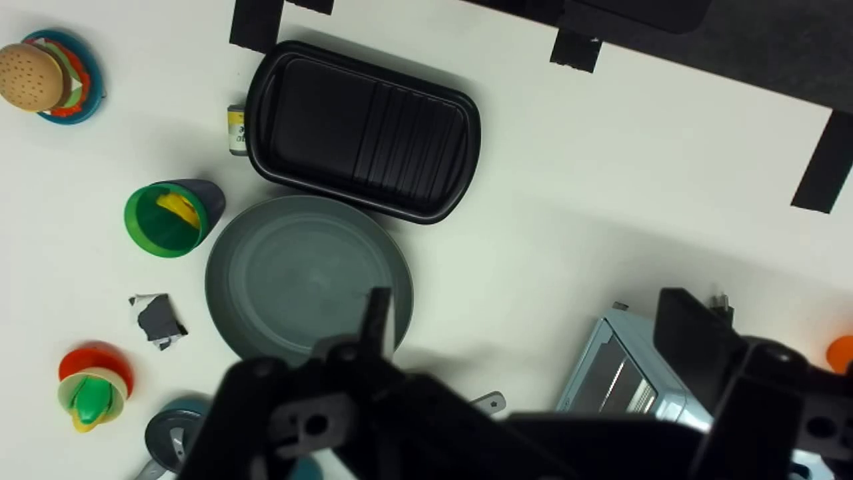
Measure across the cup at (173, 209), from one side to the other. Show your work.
Real size ≈ 8.3 cm
Edge pixels: (170, 180), (180, 256)
Apparent size = √((180 − 170)² + (256 − 180)²) = 77 px
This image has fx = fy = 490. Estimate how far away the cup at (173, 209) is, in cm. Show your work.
Distance = focal length × real size ÷ apparent size = 490 × 8.3 ÷ 77 = 52.8 cm
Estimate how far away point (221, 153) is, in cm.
57.3
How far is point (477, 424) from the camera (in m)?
0.086
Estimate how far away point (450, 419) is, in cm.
8.7
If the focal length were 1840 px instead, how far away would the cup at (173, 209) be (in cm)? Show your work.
Distance = focal length × real size ÷ apparent size = 1840 × 8.3 ÷ 77 = 198.3 cm
